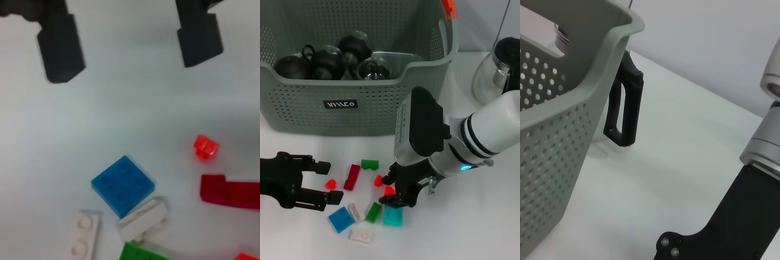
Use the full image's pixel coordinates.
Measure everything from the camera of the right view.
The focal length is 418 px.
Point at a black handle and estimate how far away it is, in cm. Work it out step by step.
Location: (625, 102)
Opposite edges: (617, 144), (631, 59)
Apparent size = sqrt((631 - 617)^2 + (144 - 59)^2) = 86 px
Real size ≈ 10.1 cm
Depth = focal length * real size / apparent size = 418 * 10.1 / 86 = 49.1 cm
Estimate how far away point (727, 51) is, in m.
0.86
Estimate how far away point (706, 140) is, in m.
0.66
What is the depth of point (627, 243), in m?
0.40
